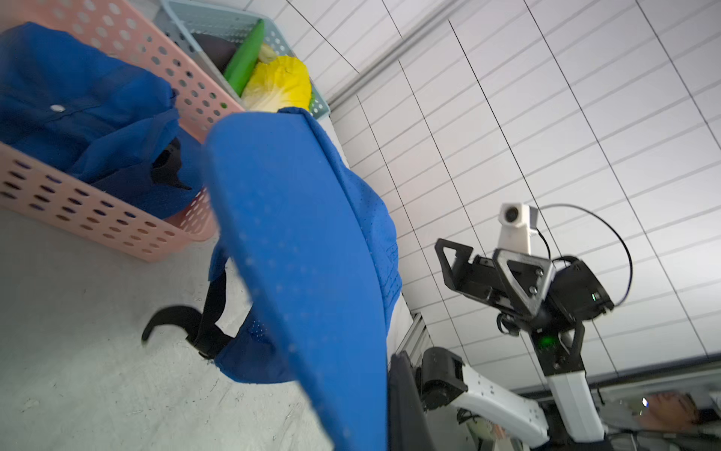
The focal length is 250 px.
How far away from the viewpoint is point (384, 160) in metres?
0.809

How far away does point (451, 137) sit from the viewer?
2.380 ft

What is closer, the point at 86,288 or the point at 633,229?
the point at 86,288

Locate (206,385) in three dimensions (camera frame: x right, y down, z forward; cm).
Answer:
(-17.8, 15.9, 27.0)

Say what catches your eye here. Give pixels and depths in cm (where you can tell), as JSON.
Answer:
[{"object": "blue cap", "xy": [304, 253]}, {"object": "table", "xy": [78, 351], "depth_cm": 20.4}, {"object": "black strap", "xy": [211, 312]}, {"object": "pink basket", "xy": [97, 230], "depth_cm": 21.9}]

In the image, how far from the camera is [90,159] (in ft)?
0.679

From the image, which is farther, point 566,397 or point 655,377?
point 655,377

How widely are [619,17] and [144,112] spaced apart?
918mm

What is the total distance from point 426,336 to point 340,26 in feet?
2.726

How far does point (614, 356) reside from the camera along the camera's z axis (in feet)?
2.009

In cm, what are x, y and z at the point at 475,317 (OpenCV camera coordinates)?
(29.7, 24.7, 73.7)

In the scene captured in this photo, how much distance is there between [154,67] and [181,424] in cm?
36.7

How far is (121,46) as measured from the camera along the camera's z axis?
28.2 centimetres

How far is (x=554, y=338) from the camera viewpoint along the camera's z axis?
0.367 metres

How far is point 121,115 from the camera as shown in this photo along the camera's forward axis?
0.827 feet

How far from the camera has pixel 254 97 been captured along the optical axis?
419 mm

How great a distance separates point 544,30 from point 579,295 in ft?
2.085

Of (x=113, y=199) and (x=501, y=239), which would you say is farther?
(x=501, y=239)
